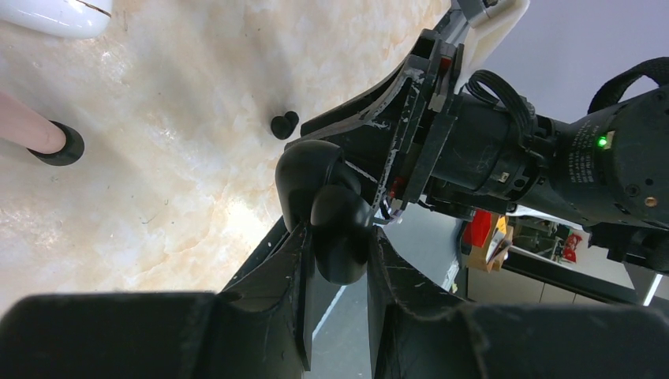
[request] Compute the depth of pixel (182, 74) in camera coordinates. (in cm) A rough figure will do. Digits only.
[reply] 21
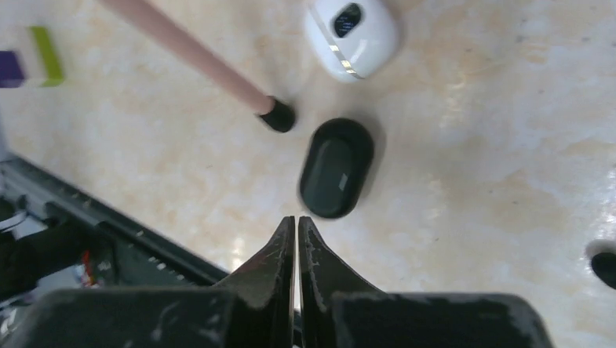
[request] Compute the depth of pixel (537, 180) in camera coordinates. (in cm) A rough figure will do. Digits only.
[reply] 17
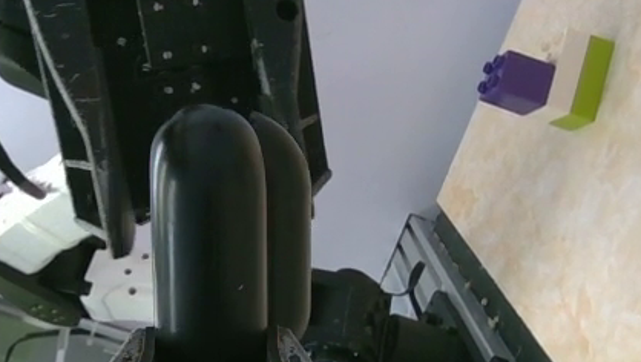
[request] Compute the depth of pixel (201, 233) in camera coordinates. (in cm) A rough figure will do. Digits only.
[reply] 13
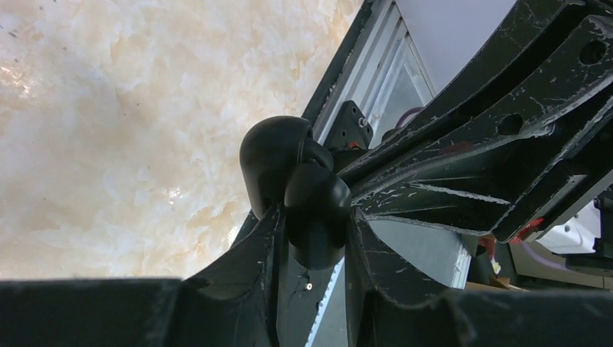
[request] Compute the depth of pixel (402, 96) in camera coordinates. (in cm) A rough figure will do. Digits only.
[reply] 59
